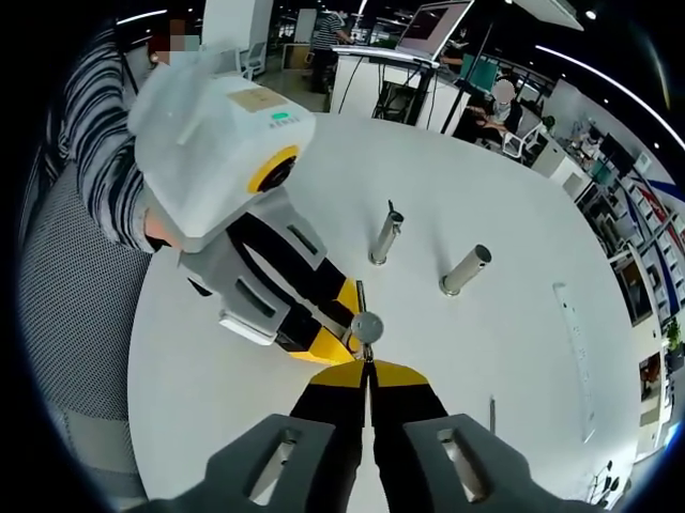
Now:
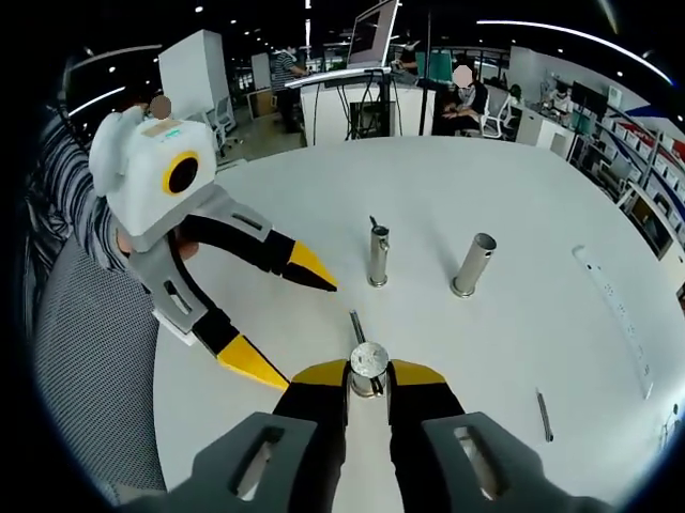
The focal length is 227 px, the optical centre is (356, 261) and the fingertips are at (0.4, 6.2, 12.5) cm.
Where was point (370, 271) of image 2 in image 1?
[373, 249]
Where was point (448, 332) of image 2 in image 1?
[428, 323]
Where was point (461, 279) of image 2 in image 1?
[451, 279]
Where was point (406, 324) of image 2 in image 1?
[393, 305]
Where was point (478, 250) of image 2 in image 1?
[475, 259]
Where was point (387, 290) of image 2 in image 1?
[384, 269]
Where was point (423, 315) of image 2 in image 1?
[410, 301]
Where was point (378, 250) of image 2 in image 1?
[388, 233]
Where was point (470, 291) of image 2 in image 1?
[455, 291]
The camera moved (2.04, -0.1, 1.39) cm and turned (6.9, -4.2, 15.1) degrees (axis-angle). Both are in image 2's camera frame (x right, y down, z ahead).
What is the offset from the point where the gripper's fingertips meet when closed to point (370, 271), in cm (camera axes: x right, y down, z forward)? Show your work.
Same point in image 1: (373, 249)
Lens distortion: small
With the camera's turn undone = (373, 249) rotated by (-6.9, 4.2, -15.1) degrees = (390, 270)
Disparity in x = 390 − 370 = 20 px
Pixels from centre = 390 − 356 = 34 px
Depth = (focal length × move right − pixels from centre × move ahead) / disparity = (227 × 2.04 − 34 × 1.39) / 20 = (463.08 − 47.26) / 20 = 415.82 / 20 = 20.8 cm
Right of the camera = (x − centre x) × depth / focal length = (370 − 356) × 20.8 / 227 = 1.3 cm
Down from the camera = (y − centre y) × depth / focal length = (271 − 261) × 20.8 / 227 = 0.9 cm
Offset = (right, down, depth) − fingertips = (1.3, 0.9, 20.8) − (0.4, 6.2, 12.5) = (0.9, -5.3, 8.3) cm
Would the fingertips close on that exact spot? no
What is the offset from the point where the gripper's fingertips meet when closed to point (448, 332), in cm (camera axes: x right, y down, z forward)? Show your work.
Same point in image 1: (428, 323)
Lens distortion: too large to triangulate
Estimated depth ≈ 17.5 cm
Right of the camera ≈ 7.9 cm
Down from the camera ≈ 6.1 cm
Offset = (right, down, depth) − fingertips = (7.9, 6.1, 17.5) − (0.4, 6.2, 12.5) = (7.5, -0.1, 5.0) cm
Would the fingertips close on that exact spot? no
